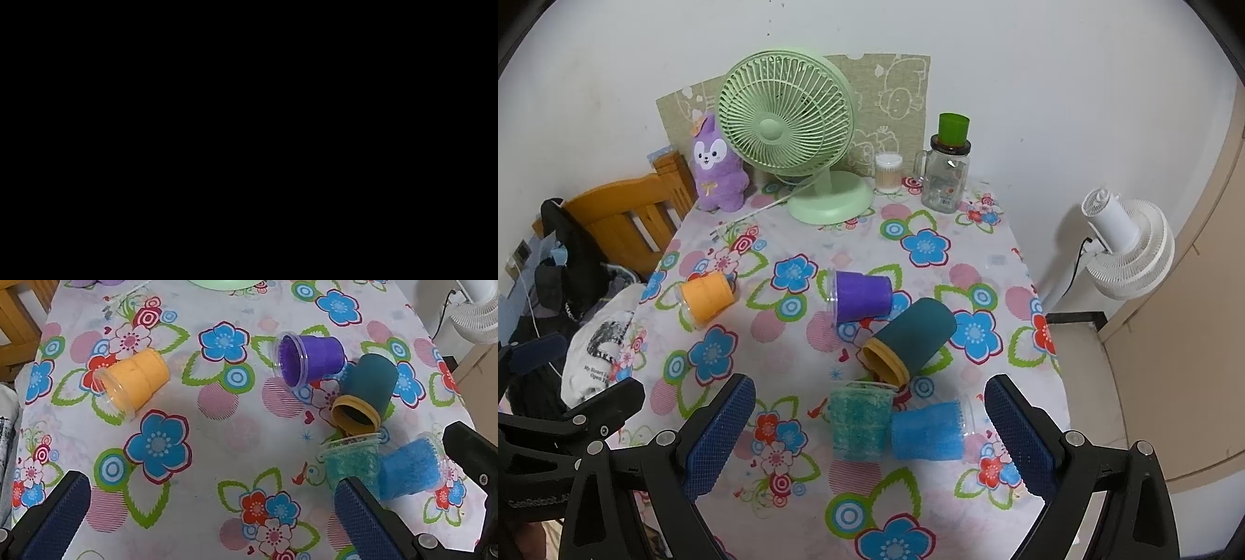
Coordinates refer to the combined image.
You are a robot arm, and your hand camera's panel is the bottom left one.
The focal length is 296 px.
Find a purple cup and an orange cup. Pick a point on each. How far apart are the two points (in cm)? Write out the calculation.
Purple cup: pixel (311, 358), depth ~ 34.4 cm
Orange cup: pixel (133, 380), depth ~ 34.4 cm
Offset across the image ~ 21.6 cm
Depth offset = 34.4 - 34.4 = 0.0 cm
Distance = sqrt(offset across the image**2 + depth offset**2) = sqrt(21.6**2 + 0.0**2) = 21.6 cm
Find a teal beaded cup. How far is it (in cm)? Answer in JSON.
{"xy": [350, 458], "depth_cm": 27.8}
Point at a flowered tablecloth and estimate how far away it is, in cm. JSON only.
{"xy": [208, 535], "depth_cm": 30.5}
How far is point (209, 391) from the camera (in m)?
0.40
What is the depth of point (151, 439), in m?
0.37
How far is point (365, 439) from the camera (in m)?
0.28
